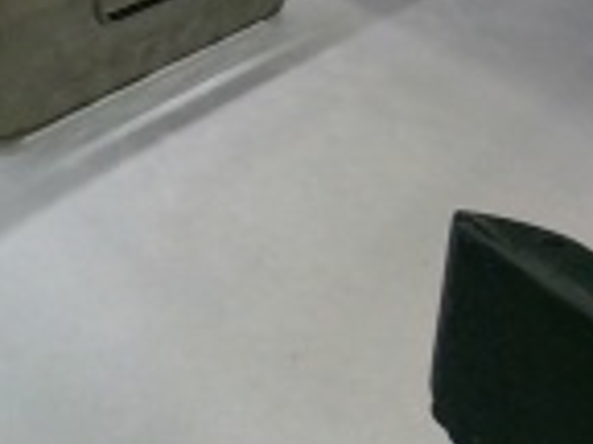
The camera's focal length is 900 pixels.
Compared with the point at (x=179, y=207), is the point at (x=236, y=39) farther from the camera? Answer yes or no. Yes.
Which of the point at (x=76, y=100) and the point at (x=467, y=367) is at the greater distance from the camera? point at (x=76, y=100)
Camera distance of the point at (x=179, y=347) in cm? 20.9
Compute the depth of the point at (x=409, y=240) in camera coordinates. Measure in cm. 26.6
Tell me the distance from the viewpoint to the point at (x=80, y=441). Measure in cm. 18.1
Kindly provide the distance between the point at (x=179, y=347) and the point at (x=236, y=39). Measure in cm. 14.5
